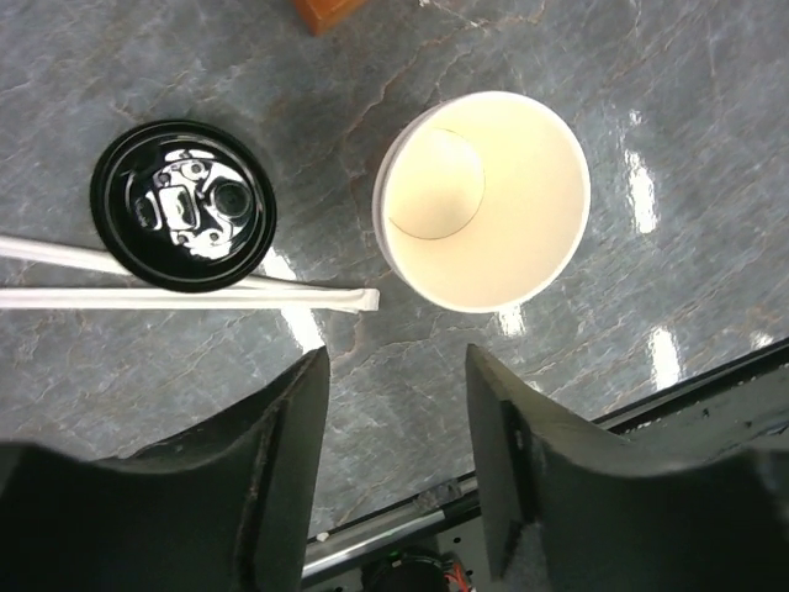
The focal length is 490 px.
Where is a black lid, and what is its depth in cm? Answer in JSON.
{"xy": [181, 197], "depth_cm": 26.1}
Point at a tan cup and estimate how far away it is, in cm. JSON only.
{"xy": [481, 196], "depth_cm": 28.7}
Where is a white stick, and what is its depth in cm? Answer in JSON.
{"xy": [31, 299], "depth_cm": 26.5}
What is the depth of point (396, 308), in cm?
31.6
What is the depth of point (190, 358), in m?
0.299
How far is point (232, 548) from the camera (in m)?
0.066
